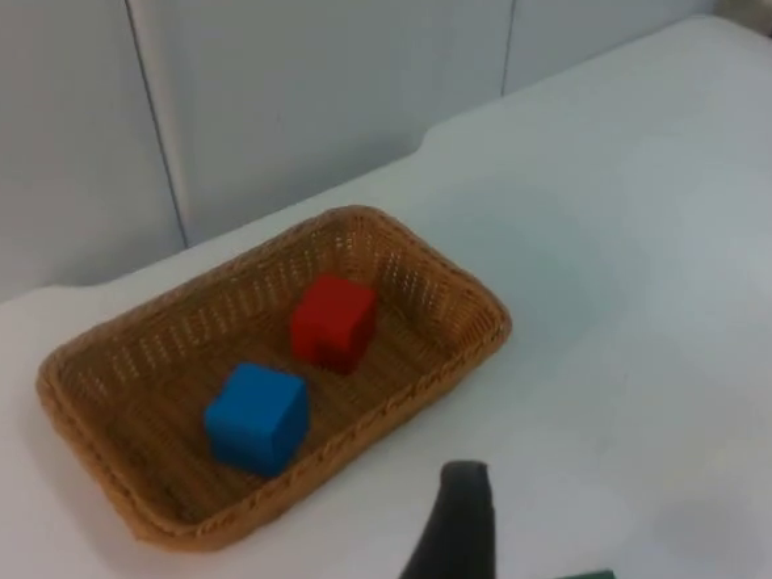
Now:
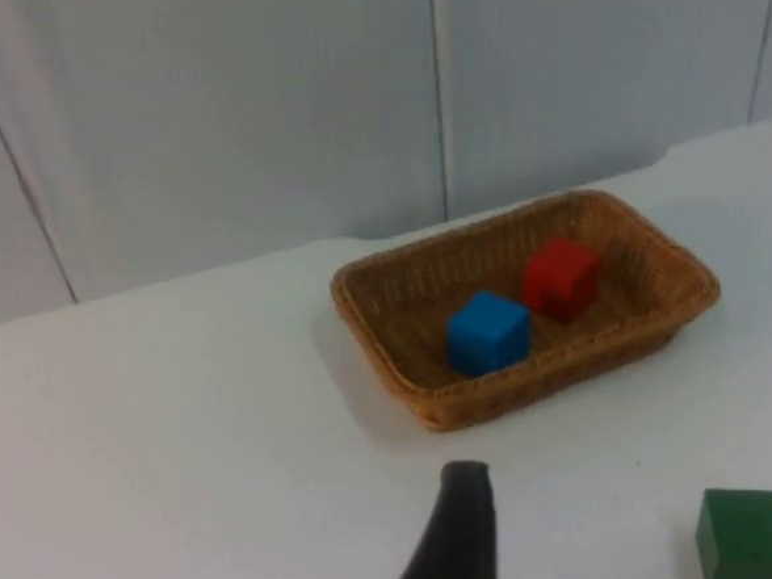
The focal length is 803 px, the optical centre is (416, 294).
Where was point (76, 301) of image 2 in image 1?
out of view
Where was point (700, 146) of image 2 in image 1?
[458, 126]
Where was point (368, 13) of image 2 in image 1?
[35, 9]
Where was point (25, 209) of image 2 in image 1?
out of view
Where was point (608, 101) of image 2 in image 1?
[357, 88]
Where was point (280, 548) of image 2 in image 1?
out of view
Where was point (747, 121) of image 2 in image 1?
[501, 93]
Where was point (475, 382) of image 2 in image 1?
[250, 501]
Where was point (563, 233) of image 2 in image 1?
[329, 258]
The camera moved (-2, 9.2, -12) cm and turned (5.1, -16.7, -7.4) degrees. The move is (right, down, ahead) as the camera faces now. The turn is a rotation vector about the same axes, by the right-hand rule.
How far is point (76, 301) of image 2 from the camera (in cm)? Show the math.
Same point in image 1: out of view, so can't triangulate
Estimated depth ≈ 79.5 cm
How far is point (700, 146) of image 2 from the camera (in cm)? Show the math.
Same point in image 1: (458, 126)
Lens distortion: small
Corrected for the turn = (458, 126) rotated by (-5.1, 16.7, 7.4) degrees = (719, 214)
Parallax in y = 214 - 146 = 68 px
Pixels from centre = 214 - 294 = -80 px
Depth = (focal length * move down - pixels from centre * move ahead) / parallax = (803 * 9.2 - (-80) * (-12)) / 68 = (7387.6 - 960) / 68 = 6427.6 / 68 = 94.5 cm
